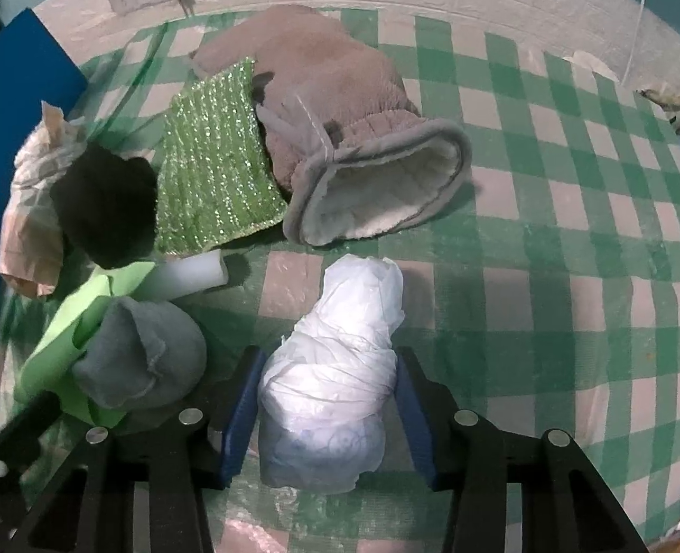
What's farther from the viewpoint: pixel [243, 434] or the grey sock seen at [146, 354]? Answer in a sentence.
The grey sock seen at [146, 354], it's more distant.
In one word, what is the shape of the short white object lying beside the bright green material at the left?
Cylindrical
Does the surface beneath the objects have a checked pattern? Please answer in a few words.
Yes, it is checked.
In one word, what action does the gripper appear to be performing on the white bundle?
Grasping
